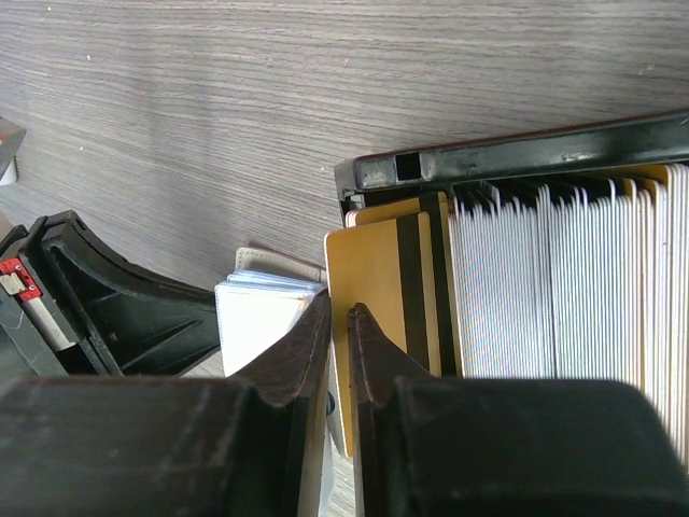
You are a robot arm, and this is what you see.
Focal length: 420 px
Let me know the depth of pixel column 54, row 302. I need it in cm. 18.4 cm, roughly.
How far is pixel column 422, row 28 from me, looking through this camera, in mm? Around 174 mm.
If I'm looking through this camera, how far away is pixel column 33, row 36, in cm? Roughly 33.2 cm from the viewpoint.
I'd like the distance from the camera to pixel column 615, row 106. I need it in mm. Roughly 146 mm from the viewpoint.
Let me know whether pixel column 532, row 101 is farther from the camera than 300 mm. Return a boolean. False
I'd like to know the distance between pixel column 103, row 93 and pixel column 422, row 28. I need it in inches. I get 9.7 in.
